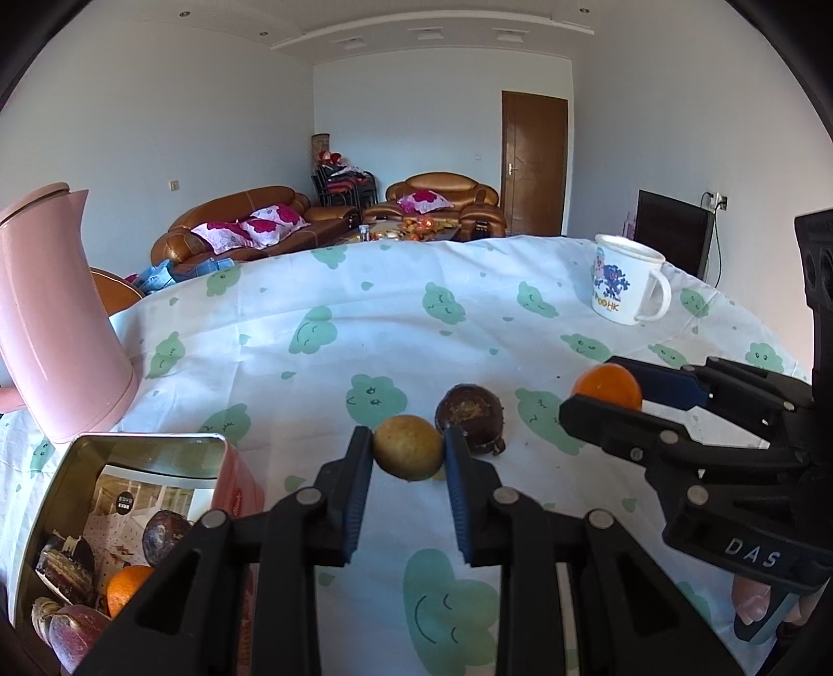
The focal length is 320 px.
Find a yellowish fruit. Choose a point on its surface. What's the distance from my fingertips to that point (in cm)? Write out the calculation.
Where the fingertips would meet: pixel (407, 438), depth ≈ 13.1 cm
Yellowish fruit: pixel (408, 454), depth ≈ 10.4 cm
Ahead = object depth − fingertip depth = 10.4 − 13.1 = -2.7 cm
Right of the fingertips ≈ 0.0 cm
Down from the fingertips ≈ -0.1 cm
Total distance = √(ahead² + right² + down²) = √((-2.7)² + 0.0² + (-0.1)²) = 2.7 cm
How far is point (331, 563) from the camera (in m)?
0.07
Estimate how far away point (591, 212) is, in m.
2.91
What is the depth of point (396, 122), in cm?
334.3
